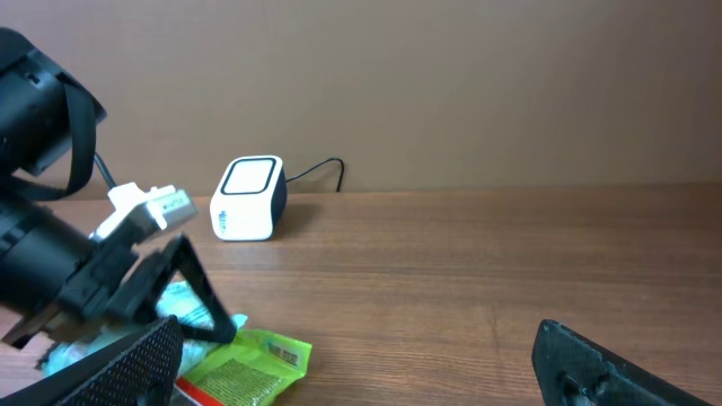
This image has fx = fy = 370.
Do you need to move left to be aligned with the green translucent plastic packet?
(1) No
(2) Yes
2
